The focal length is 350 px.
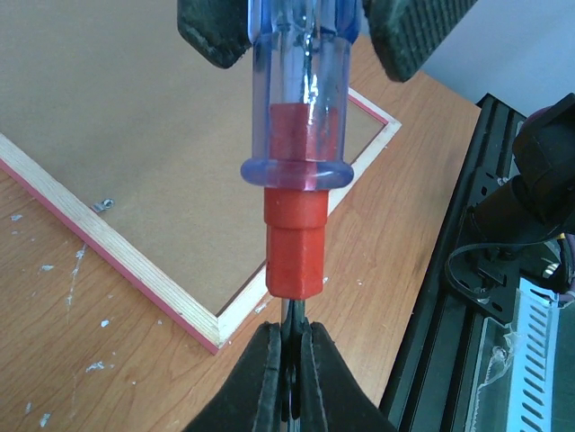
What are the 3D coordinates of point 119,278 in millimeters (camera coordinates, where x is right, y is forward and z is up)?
(-115, 243, -43)

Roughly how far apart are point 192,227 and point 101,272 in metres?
0.070

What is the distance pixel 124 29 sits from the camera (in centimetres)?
37.5

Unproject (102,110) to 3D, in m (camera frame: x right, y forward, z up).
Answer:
(-0.160, 0.307, 0.094)

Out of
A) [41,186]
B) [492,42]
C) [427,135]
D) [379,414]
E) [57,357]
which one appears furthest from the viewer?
[492,42]

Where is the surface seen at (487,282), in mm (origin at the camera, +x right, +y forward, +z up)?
(190, 327, -61)

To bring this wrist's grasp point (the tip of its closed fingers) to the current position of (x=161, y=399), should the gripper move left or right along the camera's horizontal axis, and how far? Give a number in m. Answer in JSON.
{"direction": "left", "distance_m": 0.076}

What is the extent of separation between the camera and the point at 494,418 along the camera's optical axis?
26.5 cm

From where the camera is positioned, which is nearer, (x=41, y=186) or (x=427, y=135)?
(x=41, y=186)

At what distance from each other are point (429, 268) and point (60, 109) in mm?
359

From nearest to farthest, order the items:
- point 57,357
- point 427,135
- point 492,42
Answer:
1. point 57,357
2. point 427,135
3. point 492,42

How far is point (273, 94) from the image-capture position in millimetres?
69

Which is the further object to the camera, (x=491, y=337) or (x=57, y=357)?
(x=491, y=337)

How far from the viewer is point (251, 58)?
0.417m

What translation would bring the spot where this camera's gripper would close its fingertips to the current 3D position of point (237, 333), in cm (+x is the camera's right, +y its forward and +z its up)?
(-3.4, 15.2, -4.7)

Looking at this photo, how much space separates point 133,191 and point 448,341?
285mm

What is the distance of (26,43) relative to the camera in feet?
1.064

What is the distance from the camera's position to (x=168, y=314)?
9.39 inches

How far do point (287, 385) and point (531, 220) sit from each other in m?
0.310

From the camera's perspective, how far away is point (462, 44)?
54.7 cm

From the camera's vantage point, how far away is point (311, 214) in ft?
0.239

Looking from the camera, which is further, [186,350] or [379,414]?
[186,350]

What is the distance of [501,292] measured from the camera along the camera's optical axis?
0.324 meters

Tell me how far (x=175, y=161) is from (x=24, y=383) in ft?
0.602

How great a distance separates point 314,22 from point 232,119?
0.985 ft

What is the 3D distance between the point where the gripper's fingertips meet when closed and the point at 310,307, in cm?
18.5

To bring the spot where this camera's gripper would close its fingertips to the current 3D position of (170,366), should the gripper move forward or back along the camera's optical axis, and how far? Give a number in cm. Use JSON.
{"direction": "forward", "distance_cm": 12.8}
